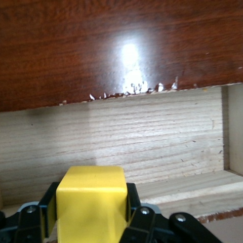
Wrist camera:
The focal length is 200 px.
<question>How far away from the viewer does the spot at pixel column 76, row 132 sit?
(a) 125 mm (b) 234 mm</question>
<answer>b</answer>
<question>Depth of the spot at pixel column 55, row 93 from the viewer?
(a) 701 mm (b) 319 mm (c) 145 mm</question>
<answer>c</answer>
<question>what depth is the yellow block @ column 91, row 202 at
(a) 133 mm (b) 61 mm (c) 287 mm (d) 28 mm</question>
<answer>a</answer>
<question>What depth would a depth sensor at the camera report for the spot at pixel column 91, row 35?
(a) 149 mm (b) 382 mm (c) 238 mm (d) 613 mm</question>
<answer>a</answer>
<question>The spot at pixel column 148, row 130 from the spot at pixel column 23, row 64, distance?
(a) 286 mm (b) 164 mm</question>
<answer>b</answer>
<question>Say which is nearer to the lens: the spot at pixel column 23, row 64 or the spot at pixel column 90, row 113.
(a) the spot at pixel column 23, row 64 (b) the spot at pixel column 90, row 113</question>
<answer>a</answer>
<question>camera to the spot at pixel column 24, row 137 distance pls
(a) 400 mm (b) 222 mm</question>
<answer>b</answer>
